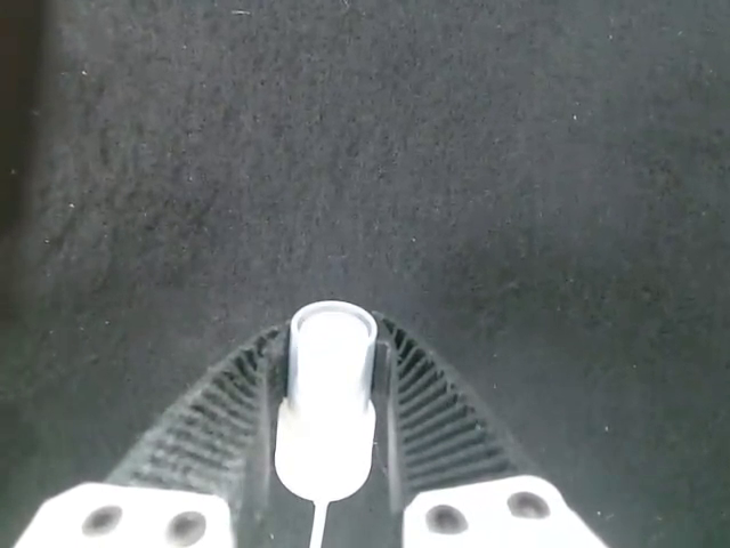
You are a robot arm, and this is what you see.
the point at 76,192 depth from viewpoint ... 20.8 centimeters
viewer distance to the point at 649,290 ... 20.4 centimeters
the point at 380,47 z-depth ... 21.3 centimeters
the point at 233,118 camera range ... 21.0 centimeters
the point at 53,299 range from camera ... 20.4 centimeters
